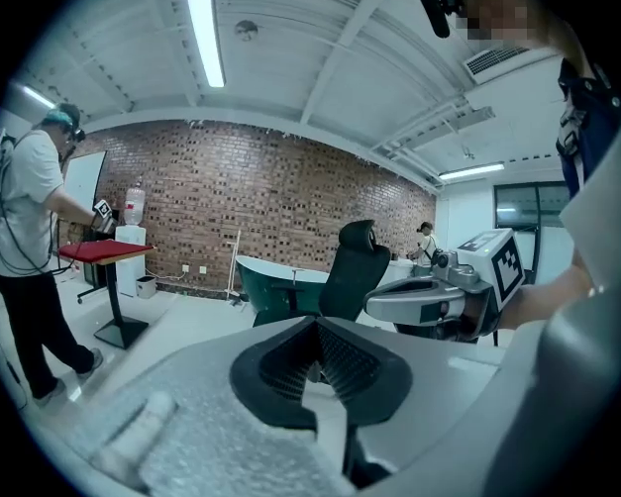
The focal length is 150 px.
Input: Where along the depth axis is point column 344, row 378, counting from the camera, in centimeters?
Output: Approx. 7.0 centimeters.
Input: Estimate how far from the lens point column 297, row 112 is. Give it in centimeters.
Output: Approx. 171.9 centimeters.
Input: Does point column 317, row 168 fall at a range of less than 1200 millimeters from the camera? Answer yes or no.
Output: No.
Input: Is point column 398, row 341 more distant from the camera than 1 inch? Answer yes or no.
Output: Yes.
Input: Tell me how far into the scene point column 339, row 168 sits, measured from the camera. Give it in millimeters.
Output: Approx. 2038 millimeters.
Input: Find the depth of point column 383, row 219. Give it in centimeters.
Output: Approx. 237.9 centimeters.
